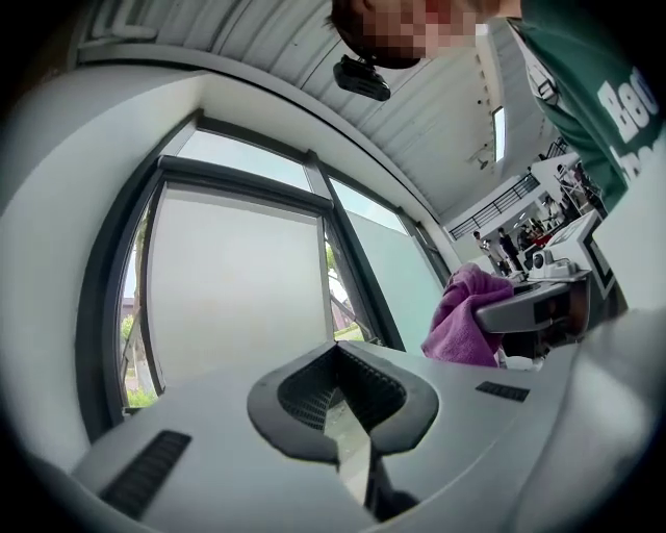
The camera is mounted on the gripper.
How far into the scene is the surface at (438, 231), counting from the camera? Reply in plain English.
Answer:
Around 2.61 m.
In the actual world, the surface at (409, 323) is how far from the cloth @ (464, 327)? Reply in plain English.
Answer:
Around 1.01 m.
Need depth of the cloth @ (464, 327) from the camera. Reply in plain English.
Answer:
It's roughly 0.13 m from the lens.
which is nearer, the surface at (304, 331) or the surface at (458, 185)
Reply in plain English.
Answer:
The surface at (304, 331) is the nearer one.
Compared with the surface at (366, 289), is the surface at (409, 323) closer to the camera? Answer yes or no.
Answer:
No.
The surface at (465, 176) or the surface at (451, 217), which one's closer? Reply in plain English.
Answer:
Closer: the surface at (465, 176)
